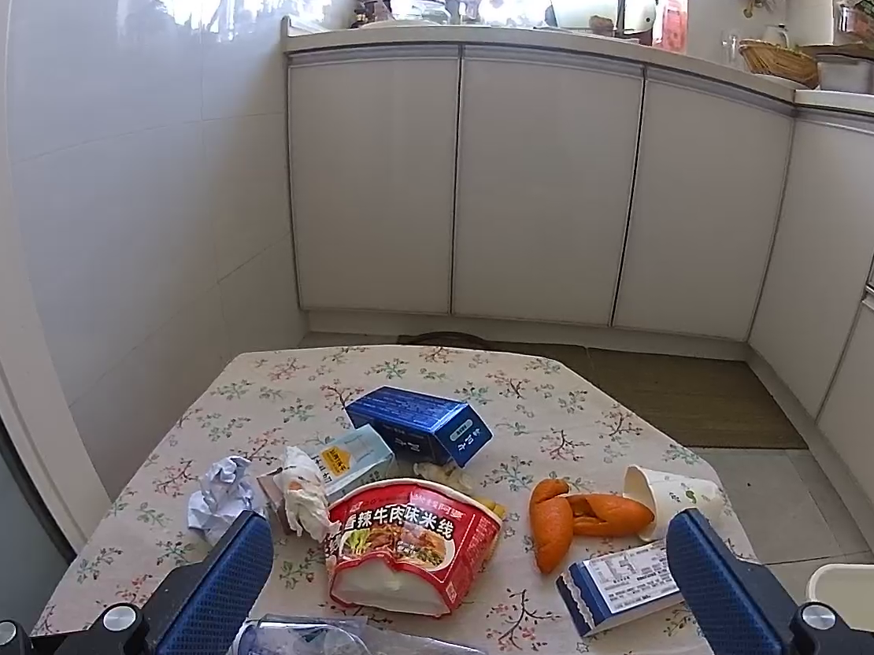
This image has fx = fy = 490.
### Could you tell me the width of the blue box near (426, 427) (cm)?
around 6.3cm

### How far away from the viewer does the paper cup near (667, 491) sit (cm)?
around 38.9cm

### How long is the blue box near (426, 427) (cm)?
around 14.1cm

